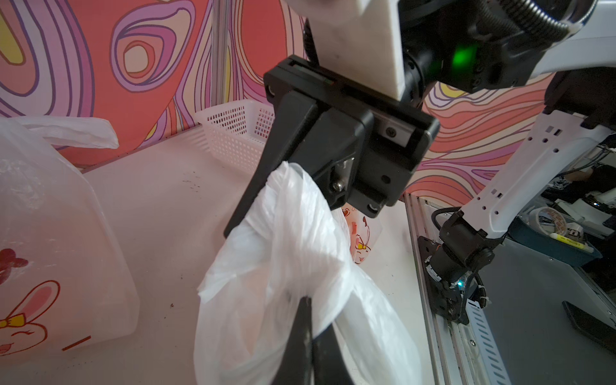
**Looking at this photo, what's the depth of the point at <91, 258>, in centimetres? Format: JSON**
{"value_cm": 22.9}

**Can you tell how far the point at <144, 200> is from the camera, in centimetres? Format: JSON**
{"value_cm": 41.6}

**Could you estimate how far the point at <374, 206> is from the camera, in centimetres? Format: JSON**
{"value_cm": 14.8}

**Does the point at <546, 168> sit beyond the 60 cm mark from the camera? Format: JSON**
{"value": false}

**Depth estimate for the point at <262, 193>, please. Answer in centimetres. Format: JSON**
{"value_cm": 10.6}

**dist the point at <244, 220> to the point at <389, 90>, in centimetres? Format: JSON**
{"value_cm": 10.0}

